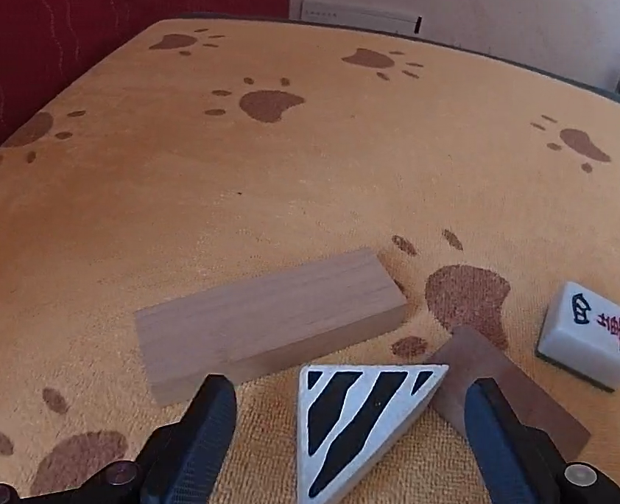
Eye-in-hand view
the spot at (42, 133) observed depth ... 239 millimetres
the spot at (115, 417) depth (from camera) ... 128 millimetres
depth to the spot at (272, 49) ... 334 millimetres
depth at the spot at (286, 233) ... 190 millimetres
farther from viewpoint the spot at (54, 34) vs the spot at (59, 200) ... the spot at (54, 34)
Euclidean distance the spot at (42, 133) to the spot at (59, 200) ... 77 millimetres
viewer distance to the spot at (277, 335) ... 138 millimetres
